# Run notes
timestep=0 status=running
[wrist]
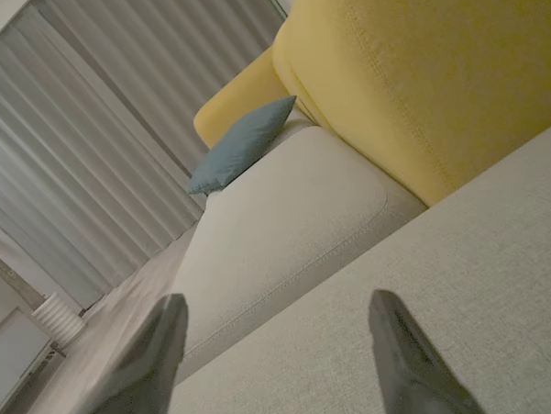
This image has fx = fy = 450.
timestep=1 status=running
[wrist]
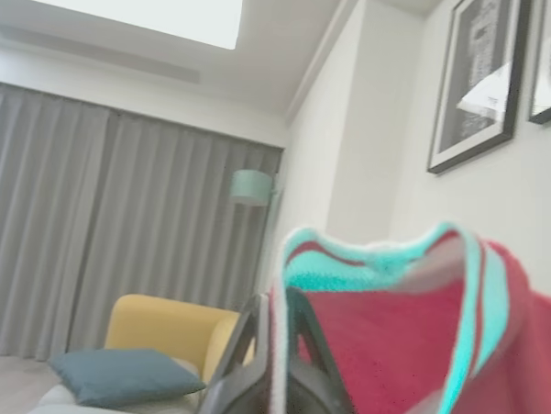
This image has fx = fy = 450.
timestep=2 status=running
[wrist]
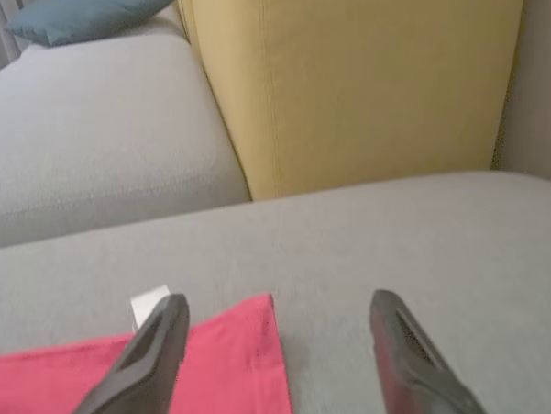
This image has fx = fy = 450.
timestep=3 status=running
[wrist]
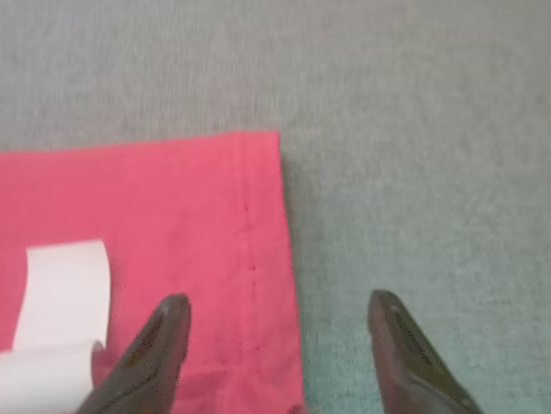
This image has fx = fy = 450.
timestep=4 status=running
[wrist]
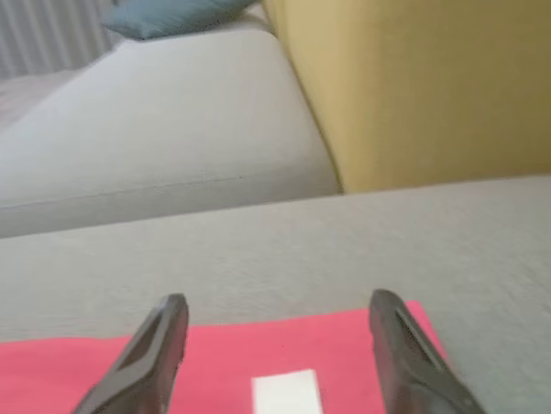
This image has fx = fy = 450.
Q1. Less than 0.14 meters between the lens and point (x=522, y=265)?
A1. No.

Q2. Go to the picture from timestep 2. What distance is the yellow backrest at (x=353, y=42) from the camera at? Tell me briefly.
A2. Somewhere near 0.47 meters.

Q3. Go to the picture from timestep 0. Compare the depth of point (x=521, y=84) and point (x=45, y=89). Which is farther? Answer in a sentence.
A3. That's point (x=45, y=89).

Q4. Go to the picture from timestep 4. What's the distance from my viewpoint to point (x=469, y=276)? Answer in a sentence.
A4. I'd say 0.26 meters.

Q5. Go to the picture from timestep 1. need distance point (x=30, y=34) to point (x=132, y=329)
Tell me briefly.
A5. Roughly 2.39 meters in a straight line.

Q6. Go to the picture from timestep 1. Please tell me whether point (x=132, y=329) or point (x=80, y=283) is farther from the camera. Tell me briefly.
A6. point (x=80, y=283)

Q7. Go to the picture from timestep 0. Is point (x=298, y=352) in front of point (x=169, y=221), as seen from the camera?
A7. Yes.

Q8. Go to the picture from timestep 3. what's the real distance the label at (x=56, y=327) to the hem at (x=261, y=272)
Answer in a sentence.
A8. It comes to 0.06 meters.

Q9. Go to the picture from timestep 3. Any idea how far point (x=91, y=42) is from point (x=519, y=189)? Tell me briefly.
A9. About 0.19 meters apart.

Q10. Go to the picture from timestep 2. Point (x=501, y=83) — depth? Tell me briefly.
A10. Looks like 0.53 meters.

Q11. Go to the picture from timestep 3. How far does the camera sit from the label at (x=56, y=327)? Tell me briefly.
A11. Around 0.12 meters.

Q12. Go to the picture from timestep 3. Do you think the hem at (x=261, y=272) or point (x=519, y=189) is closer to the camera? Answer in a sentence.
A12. The hem at (x=261, y=272) is in front.

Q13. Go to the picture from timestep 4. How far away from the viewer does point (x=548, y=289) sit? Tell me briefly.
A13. Around 0.24 meters.

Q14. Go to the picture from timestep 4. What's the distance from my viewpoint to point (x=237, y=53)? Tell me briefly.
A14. Depth: 1.11 meters.

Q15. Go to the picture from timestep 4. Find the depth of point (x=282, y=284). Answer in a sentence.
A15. The depth is 0.26 meters.

